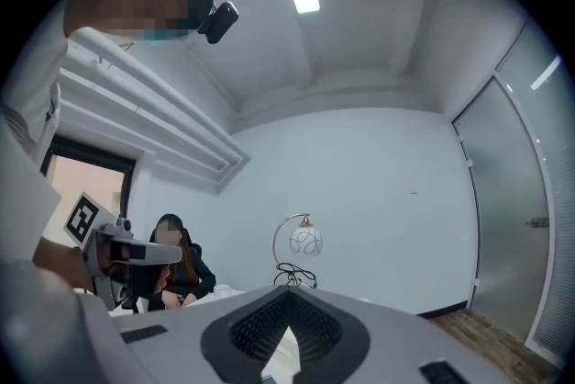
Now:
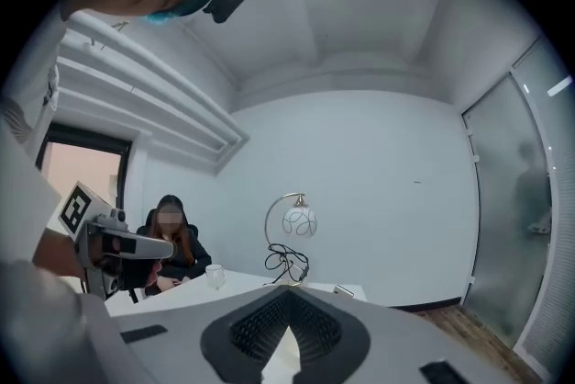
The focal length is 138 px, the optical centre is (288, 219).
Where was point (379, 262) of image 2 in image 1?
[383, 273]
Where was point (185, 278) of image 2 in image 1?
[190, 295]
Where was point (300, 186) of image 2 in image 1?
[302, 205]
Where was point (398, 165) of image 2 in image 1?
[395, 177]
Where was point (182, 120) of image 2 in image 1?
[184, 141]
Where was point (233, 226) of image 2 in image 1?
[236, 245]
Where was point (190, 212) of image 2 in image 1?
[193, 231]
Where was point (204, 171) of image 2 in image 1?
[207, 190]
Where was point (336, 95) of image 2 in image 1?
[331, 113]
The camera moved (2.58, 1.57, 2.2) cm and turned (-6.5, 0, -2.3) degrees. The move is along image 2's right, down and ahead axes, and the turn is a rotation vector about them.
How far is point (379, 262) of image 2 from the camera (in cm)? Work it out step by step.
Match in image 1: (383, 273)
Lens distortion: too large to triangulate
Depth by eye ~ 117.6 cm
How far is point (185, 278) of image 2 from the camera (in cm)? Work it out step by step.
Match in image 1: (190, 295)
Lens distortion: too large to triangulate
Depth by eye ~ 72.2 cm
